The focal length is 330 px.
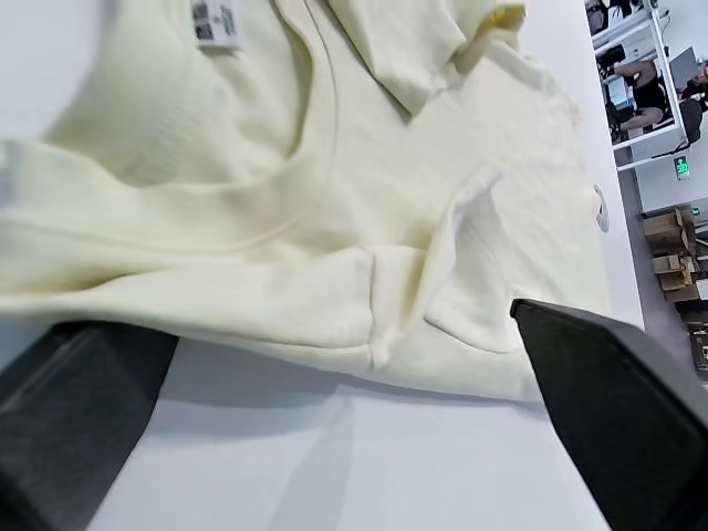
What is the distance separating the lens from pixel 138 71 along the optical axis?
0.09m

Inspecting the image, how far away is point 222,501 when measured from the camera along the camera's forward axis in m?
0.09

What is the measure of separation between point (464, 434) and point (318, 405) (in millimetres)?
87

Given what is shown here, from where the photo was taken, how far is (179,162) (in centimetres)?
9.1

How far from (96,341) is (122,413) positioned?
0.02 metres

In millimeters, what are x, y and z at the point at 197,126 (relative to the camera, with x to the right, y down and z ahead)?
(-43, -43, 92)

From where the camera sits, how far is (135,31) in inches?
3.33

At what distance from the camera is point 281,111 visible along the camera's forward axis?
116 mm

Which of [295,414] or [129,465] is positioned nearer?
[129,465]

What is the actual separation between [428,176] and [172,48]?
122 millimetres

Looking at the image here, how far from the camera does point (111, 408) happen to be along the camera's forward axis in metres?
0.06

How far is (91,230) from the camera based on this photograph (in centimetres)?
7.6

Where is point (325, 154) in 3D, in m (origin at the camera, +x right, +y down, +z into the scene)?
(-0.010, -0.047, 0.122)

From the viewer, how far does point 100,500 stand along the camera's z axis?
6.0 centimetres

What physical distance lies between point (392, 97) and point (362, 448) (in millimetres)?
159

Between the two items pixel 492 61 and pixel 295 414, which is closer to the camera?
pixel 295 414

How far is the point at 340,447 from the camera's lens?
0.391 feet

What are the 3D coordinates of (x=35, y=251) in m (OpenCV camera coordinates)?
(-0.066, -0.007, 0.069)

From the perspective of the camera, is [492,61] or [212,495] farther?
[492,61]

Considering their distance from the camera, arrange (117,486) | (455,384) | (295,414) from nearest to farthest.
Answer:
1. (117,486)
2. (295,414)
3. (455,384)

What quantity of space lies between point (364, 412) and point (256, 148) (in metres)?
0.10

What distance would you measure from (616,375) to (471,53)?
0.757ft

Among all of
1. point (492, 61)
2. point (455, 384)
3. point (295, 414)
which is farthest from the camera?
point (492, 61)
